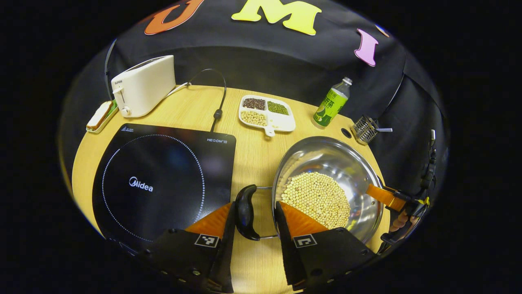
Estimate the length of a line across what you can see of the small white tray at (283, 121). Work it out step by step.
Actual size ~ 15.2 cm
Edges: (238, 110), (295, 122)
Apparent size = sqrt((295 - 238)**2 + (122 - 110)**2) = 58 px
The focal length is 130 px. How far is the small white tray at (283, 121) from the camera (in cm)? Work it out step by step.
Depth = focal length * actual size / apparent size = 130 * 15.2 / 58 = 34.1 cm
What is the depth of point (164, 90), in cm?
28.1
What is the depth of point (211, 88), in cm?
39.2
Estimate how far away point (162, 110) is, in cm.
26.8
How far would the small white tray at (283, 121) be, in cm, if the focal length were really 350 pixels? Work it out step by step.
Depth = focal length * actual size / apparent size = 350 * 15.2 / 58 = 91.7 cm
